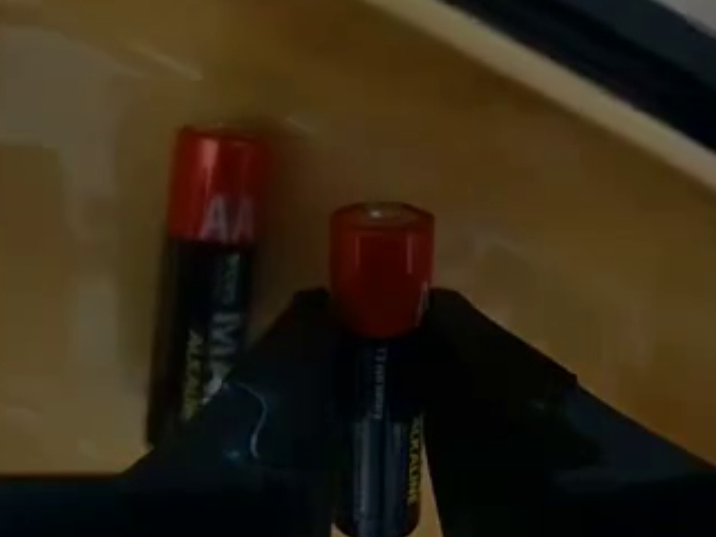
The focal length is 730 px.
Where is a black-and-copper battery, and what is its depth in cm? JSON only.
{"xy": [220, 155], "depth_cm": 9.8}
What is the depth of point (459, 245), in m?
0.106
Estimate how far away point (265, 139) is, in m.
0.102
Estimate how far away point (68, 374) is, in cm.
11.2
